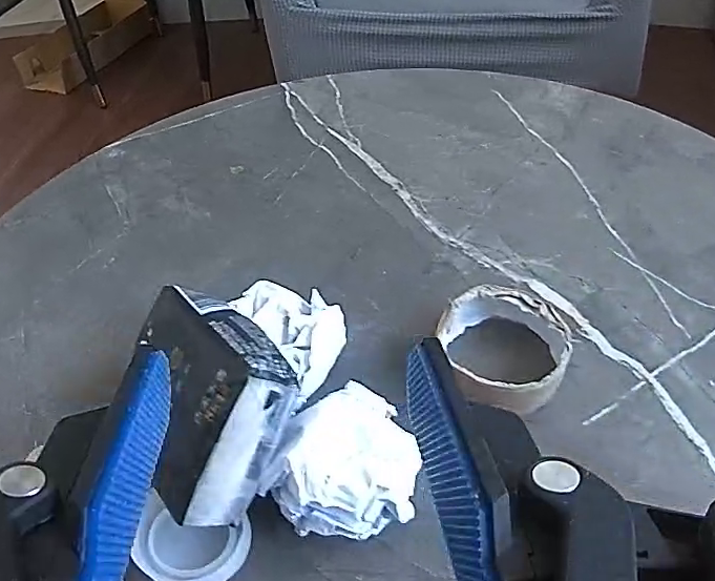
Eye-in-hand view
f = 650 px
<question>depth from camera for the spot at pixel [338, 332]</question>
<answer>~0.231 m</answer>
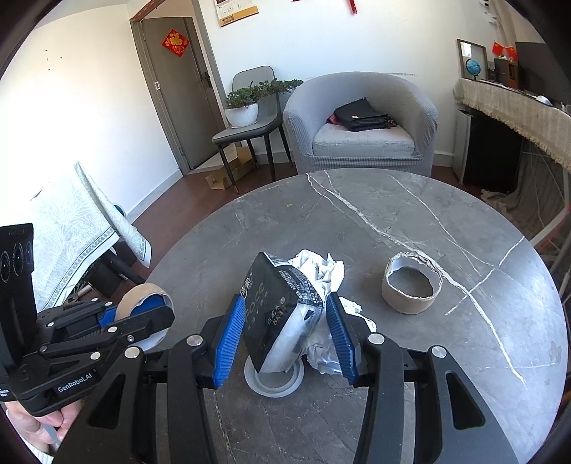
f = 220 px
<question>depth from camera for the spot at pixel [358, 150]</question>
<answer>~0.872 m</answer>
